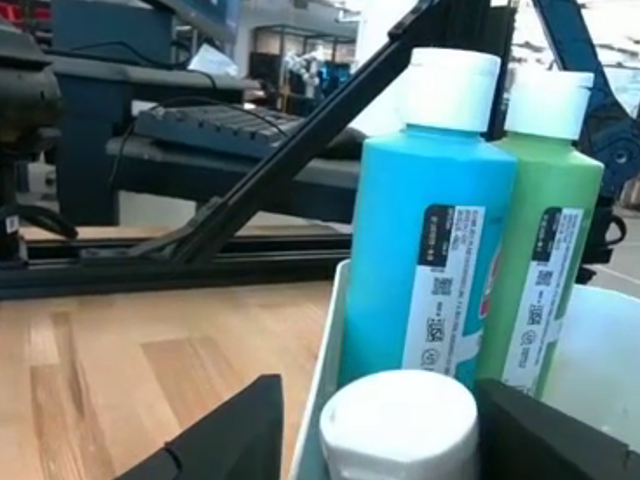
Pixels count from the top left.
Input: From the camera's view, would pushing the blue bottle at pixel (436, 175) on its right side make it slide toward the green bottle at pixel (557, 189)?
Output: no
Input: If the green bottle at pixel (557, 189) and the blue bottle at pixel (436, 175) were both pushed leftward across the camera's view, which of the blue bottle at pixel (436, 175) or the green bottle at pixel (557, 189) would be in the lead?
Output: the blue bottle
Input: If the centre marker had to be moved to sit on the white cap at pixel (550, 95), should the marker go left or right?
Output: right
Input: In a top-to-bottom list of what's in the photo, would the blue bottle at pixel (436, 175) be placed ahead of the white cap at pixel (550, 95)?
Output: no
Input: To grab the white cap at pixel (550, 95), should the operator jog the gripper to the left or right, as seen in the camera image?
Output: right
